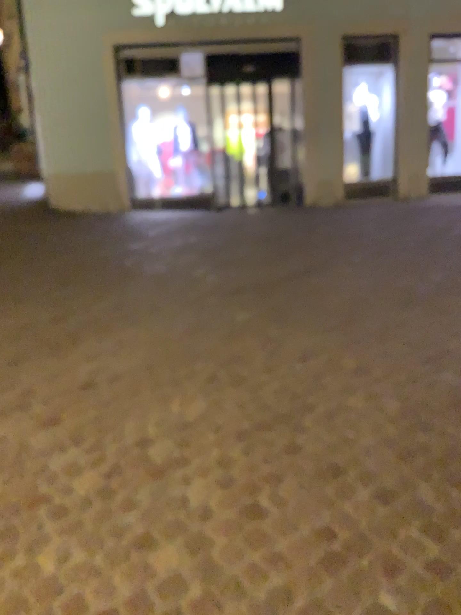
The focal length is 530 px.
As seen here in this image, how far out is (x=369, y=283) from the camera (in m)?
4.28

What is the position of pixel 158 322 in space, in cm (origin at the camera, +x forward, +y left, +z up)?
(358, 48, -14)

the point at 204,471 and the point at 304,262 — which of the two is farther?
the point at 304,262

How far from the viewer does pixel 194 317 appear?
365cm

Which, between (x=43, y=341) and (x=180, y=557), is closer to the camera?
(x=180, y=557)

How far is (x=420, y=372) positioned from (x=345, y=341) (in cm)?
52

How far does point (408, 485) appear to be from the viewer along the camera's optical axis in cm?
200

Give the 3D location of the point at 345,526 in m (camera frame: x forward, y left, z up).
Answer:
(1.81, -0.40, -0.77)

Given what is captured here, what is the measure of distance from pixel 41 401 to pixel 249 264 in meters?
2.65

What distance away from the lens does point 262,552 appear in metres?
1.70

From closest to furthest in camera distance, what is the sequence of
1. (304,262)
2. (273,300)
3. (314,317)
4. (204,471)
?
(204,471)
(314,317)
(273,300)
(304,262)

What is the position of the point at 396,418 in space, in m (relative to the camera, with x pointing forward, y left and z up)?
(2.44, -0.77, -0.54)

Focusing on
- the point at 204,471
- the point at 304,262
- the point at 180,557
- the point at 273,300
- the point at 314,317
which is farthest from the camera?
the point at 304,262

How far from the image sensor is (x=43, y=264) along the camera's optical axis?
497 cm

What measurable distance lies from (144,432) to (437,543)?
1246 millimetres

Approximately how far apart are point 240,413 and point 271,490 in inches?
21.9

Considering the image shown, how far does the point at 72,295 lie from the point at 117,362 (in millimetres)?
1316

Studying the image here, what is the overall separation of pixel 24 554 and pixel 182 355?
152cm

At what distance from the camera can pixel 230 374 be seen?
113 inches

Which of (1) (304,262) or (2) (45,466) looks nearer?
(2) (45,466)

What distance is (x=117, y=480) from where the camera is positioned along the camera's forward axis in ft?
6.67

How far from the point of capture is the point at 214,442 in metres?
2.27

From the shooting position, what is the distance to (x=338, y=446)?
7.33 feet
